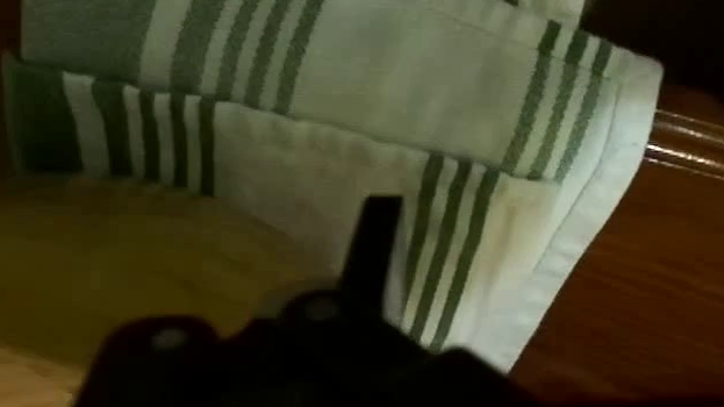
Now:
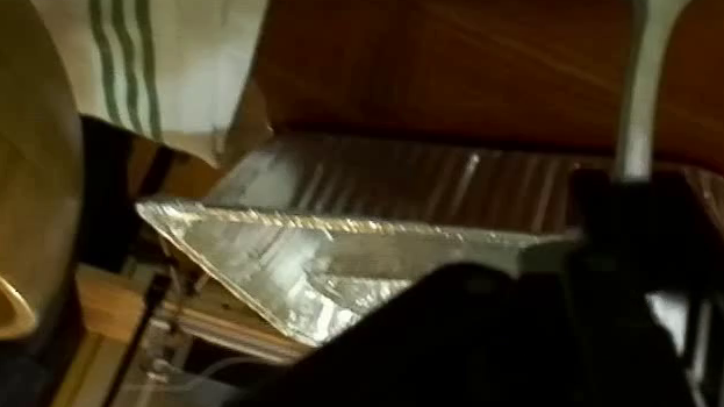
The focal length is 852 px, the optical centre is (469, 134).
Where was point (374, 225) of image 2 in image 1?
out of view
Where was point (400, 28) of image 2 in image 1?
[672, 307]
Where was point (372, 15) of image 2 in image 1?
[648, 300]
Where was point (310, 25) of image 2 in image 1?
[587, 314]
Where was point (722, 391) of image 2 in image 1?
on the gripper
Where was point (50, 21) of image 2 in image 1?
hidden
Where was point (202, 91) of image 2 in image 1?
hidden
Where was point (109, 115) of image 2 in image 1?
out of view
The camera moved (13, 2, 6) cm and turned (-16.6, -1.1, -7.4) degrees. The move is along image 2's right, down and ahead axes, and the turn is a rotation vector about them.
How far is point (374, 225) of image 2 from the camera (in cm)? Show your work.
Same point in image 1: out of view, so can't triangulate
Depth by eye ~ 35.7 cm
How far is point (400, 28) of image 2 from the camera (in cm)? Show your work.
Same point in image 1: (672, 307)
Lens distortion: small
With the camera's turn undone = (672, 307) rotated by (16.6, 1.1, 7.4) degrees = (677, 84)
Parallax in x = 677 - 400 = 277 px
Pixels from centre = 677 - 469 = 208 px
Depth = (focal length * move right - pixels from centre * move ahead) / parallax = (852 * 13 - 208 * 6) / 277 = (11076 - 1248) / 277 = 9828 / 277 = 35.5 cm
